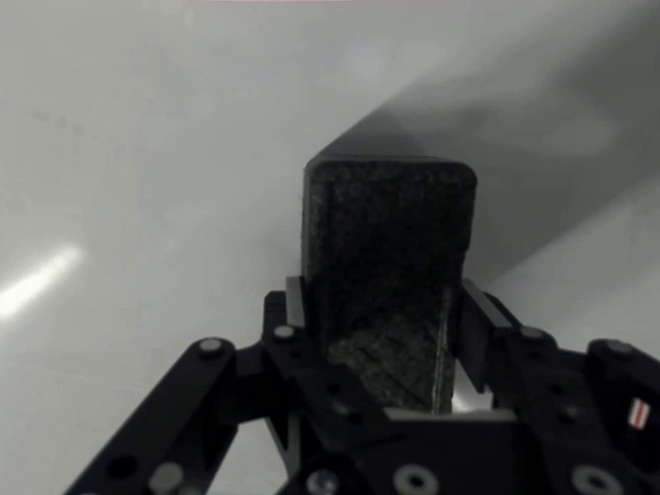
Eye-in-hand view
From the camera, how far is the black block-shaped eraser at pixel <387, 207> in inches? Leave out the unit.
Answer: 5.5
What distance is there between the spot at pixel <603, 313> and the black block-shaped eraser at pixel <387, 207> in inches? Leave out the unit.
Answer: 5.0
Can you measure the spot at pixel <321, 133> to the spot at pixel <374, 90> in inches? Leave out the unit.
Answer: 0.9
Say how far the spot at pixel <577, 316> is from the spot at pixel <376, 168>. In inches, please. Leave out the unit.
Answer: 4.9
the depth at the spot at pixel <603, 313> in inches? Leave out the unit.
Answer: 8.3
